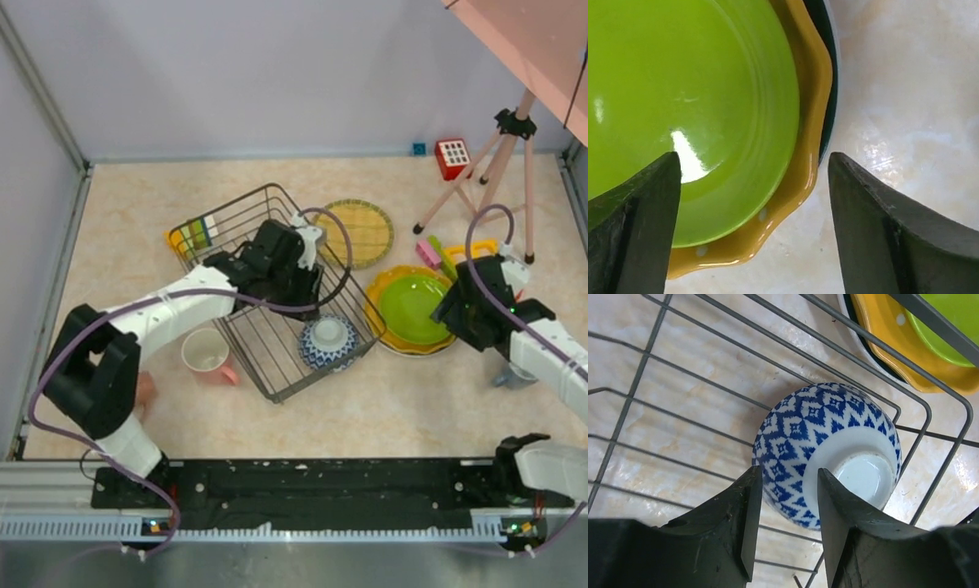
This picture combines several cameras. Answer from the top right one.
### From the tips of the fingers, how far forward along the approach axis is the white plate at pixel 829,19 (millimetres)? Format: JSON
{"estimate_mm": 51}

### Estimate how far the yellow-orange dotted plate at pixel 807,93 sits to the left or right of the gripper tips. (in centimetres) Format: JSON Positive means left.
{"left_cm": -2.1}

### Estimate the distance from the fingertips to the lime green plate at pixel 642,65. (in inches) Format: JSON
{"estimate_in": 2.9}

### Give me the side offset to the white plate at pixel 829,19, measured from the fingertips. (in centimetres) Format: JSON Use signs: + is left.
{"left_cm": -3.0}

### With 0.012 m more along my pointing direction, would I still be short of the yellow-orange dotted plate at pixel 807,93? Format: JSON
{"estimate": true}

